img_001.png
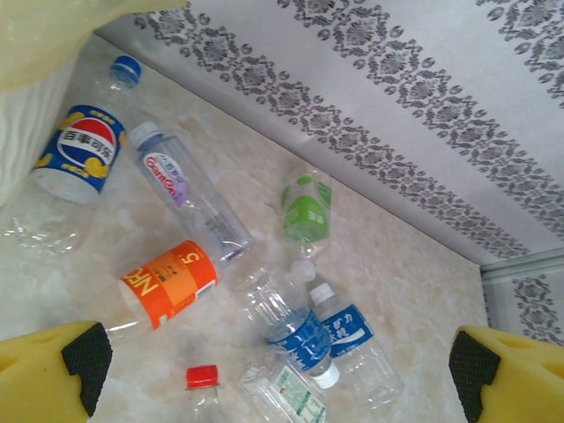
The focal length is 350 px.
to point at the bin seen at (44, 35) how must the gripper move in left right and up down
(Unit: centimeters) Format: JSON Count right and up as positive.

{"right_cm": -9.3, "up_cm": 7.6}

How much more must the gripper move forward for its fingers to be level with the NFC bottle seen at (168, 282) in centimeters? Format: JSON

{"answer_cm": 18.6}

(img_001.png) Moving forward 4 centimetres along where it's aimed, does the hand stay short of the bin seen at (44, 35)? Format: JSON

{"answer": true}

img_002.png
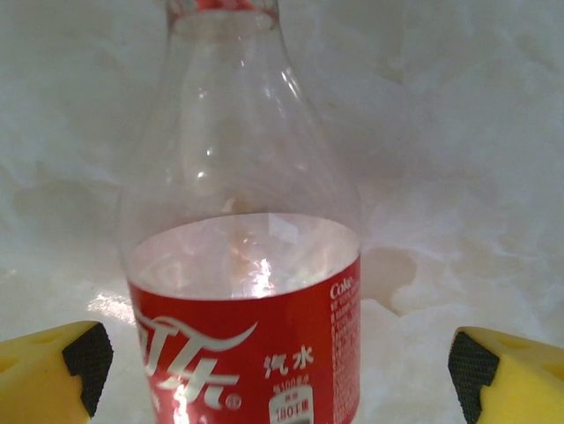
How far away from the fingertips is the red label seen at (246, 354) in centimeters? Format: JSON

{"answer_cm": 2.7}

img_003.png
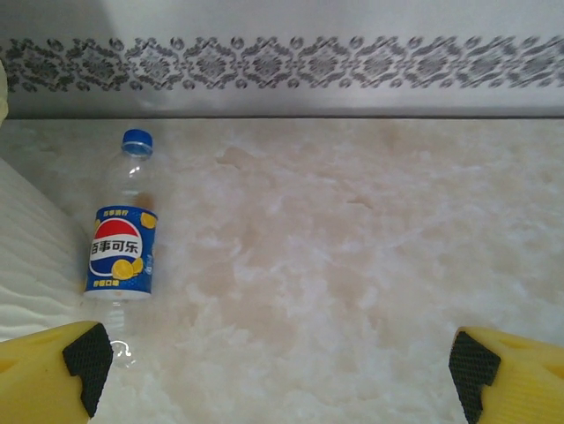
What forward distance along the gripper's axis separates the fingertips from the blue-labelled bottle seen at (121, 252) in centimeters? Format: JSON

{"answer_cm": 18.7}

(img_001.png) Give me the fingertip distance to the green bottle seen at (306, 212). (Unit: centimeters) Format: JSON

{"answer_cm": 37.1}

